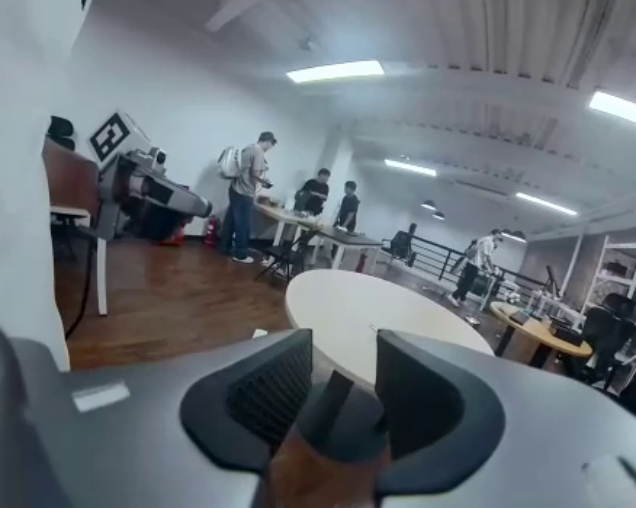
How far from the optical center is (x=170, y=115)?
5.785 feet

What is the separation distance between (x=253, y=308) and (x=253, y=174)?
137.3cm

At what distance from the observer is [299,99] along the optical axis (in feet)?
8.524

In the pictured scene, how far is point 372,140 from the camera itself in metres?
3.138

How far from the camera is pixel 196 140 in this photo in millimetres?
2052

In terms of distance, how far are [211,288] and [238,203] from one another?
39.86 inches

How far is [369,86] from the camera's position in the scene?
1951mm

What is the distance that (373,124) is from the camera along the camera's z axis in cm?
305.4

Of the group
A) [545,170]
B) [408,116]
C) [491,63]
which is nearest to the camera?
[491,63]

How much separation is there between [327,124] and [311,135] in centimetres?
37.8

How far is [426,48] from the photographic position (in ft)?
4.003

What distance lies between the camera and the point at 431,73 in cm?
146.1

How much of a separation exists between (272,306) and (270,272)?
2.256ft

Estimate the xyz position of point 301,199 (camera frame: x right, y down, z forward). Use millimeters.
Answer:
(-240, -749, 2975)

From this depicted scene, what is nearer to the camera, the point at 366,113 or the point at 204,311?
the point at 204,311

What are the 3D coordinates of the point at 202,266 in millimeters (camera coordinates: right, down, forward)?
(-1126, 131, 2058)

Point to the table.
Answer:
[378,306]

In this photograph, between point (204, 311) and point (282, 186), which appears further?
point (282, 186)
